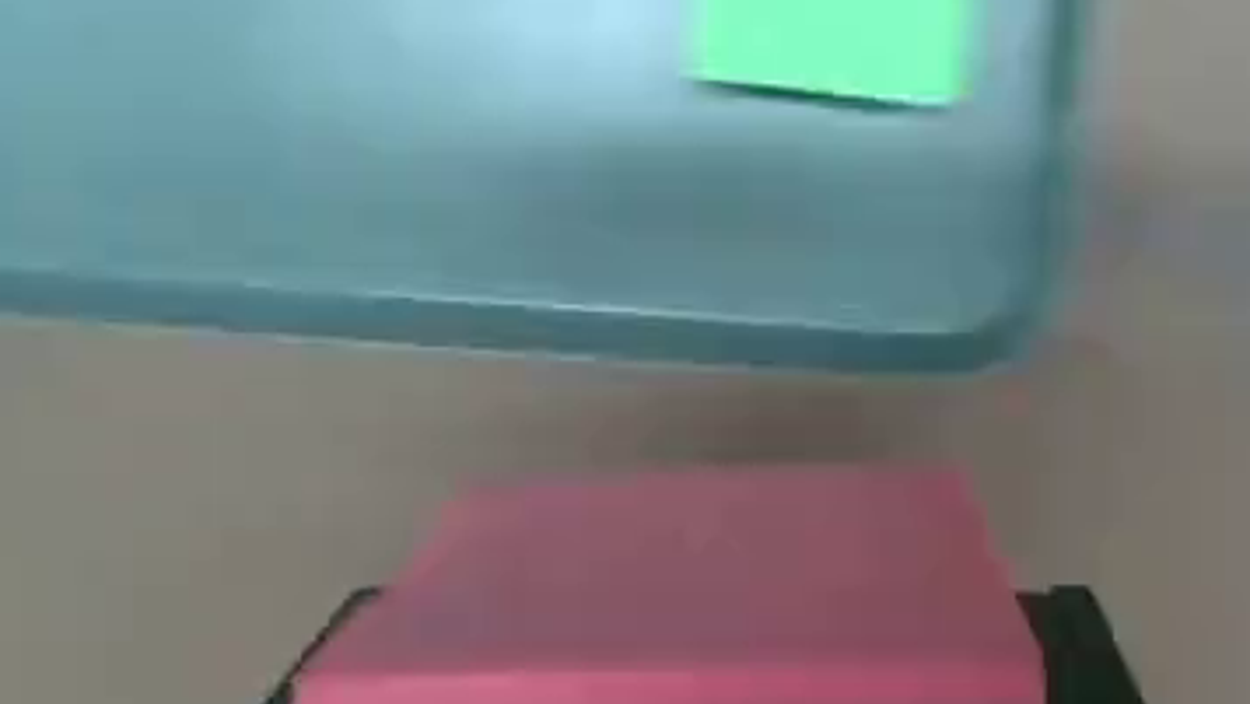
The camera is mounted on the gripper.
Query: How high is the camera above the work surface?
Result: 14.4 in.
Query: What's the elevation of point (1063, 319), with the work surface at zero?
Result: 0.0 in.
